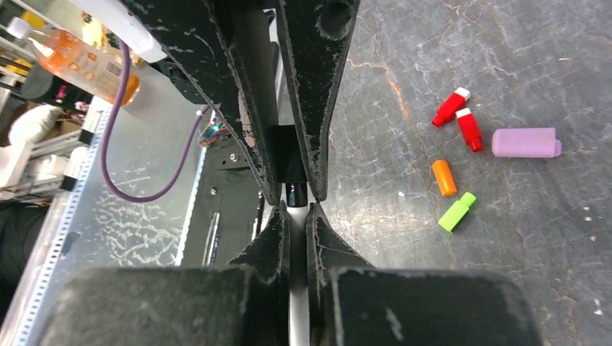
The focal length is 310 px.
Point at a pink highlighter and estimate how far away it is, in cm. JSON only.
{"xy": [532, 143], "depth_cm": 23.3}
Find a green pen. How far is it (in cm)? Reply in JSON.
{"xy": [457, 210], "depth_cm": 25.0}
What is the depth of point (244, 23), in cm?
8.7
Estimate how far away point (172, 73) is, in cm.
33.0
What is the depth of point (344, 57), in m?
0.079
